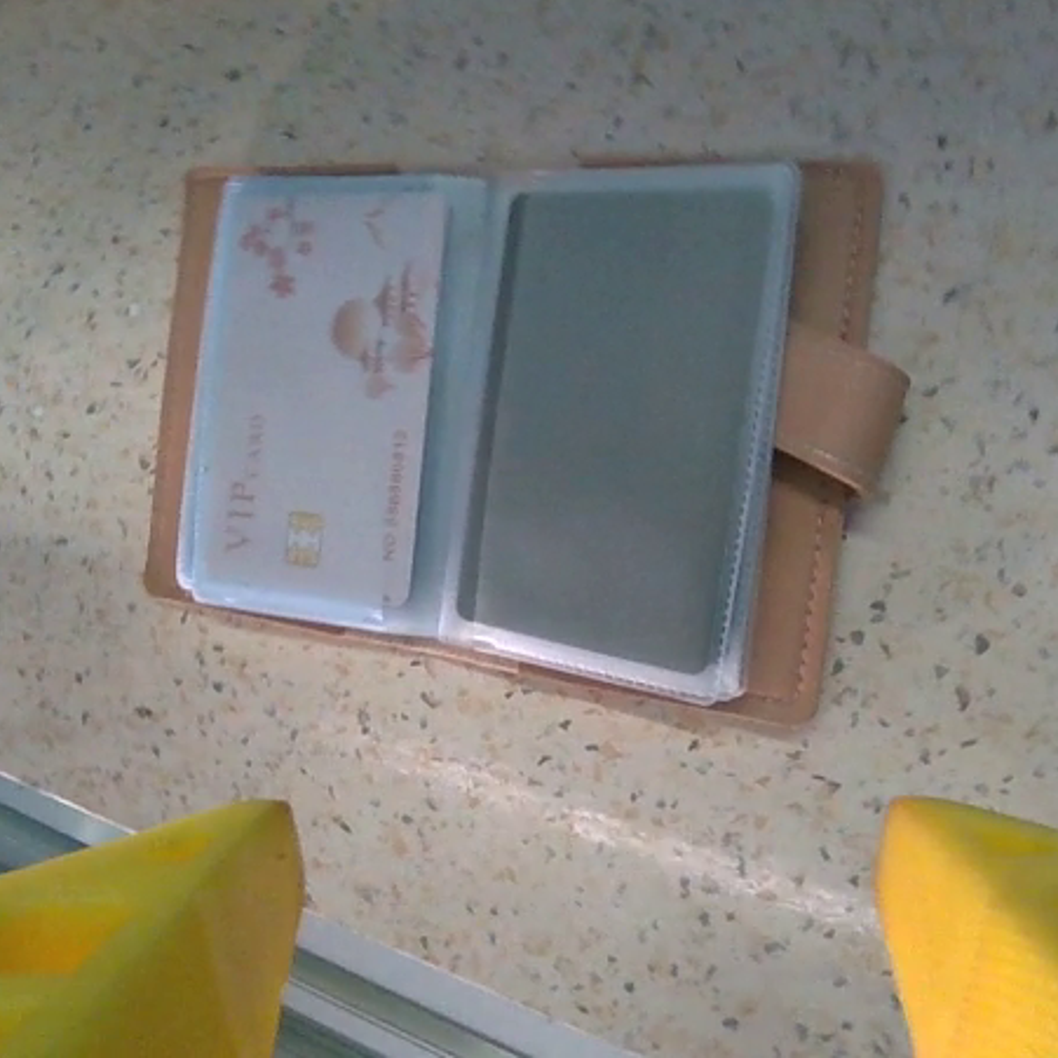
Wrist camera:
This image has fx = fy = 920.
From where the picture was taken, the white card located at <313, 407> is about 0.197 m away.
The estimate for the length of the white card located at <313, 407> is 0.091 m.
